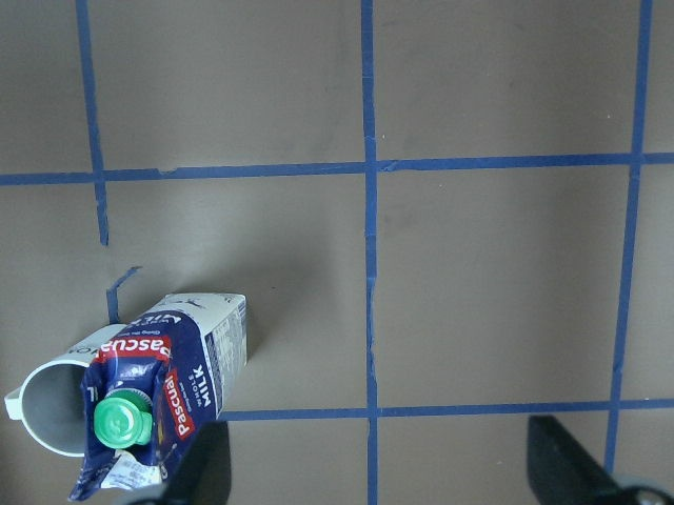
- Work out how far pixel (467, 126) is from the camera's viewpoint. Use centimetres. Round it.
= 43
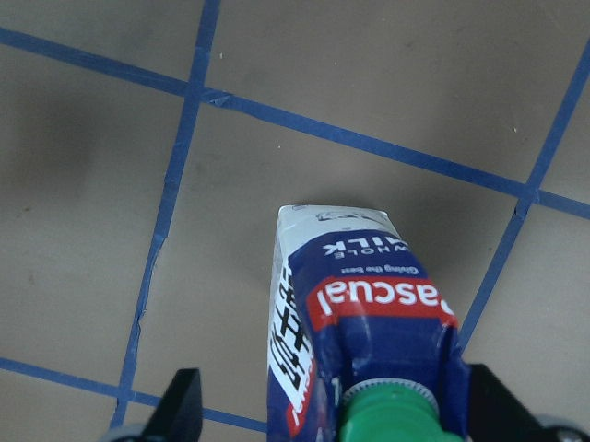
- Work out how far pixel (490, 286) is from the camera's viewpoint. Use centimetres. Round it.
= 31
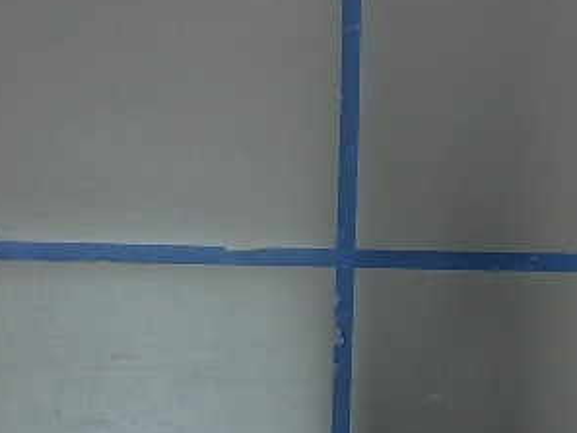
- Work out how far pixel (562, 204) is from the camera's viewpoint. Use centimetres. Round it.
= 47
